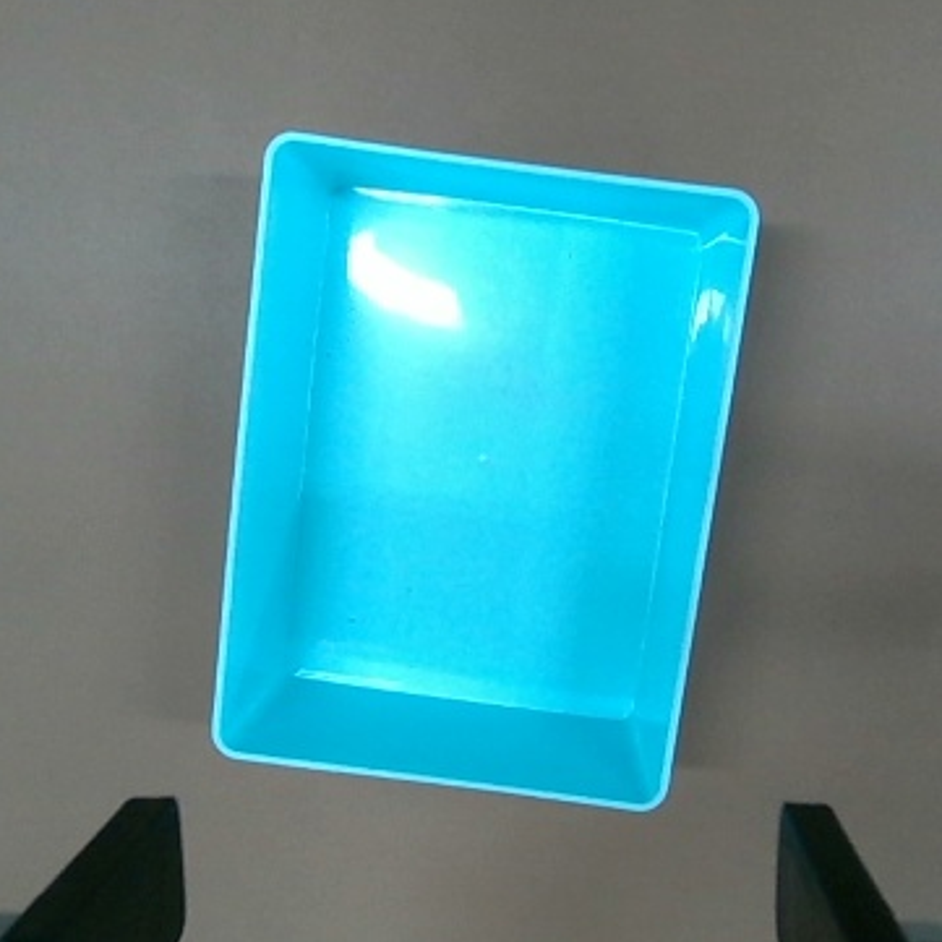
**Question:** what depth is the blue container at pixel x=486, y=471 at
**Answer:** I'd say 60.5 centimeters.

**Question:** In the wrist image, what vertical offset does the blue container have from the end effector's pointing axis?
**Answer:** The blue container is 2.8 centimeters up.

